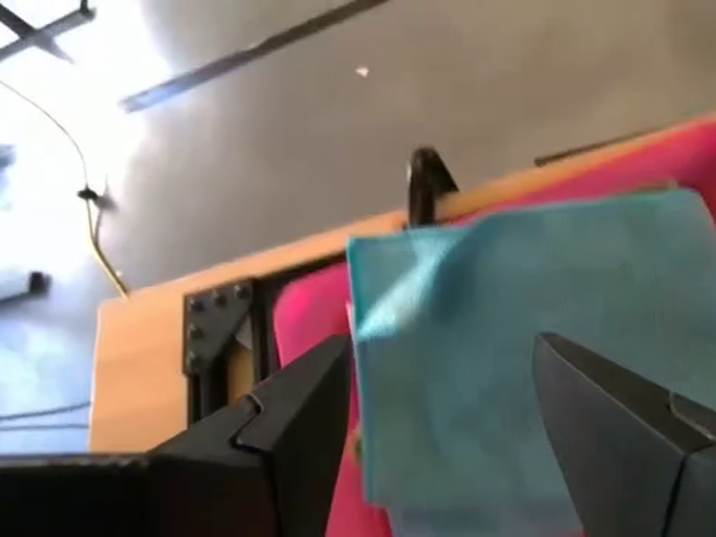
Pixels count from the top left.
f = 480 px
Input: Estimate depth: the spot at x=152, y=397.
(A) 0.78 m (B) 0.39 m
Output: B
Input: What depth does the camera see the spot at x=145, y=120 at?
(A) 3.97 m (B) 2.10 m
Output: B
Input: I'd like the distance from the camera to the blue towel at x=582, y=284.
(A) 0.22 m (B) 0.42 m
Output: A
Input: Need the farther of the spot at x=601, y=46 and the spot at x=379, y=103 from the camera.
(A) the spot at x=601, y=46 (B) the spot at x=379, y=103
Output: B
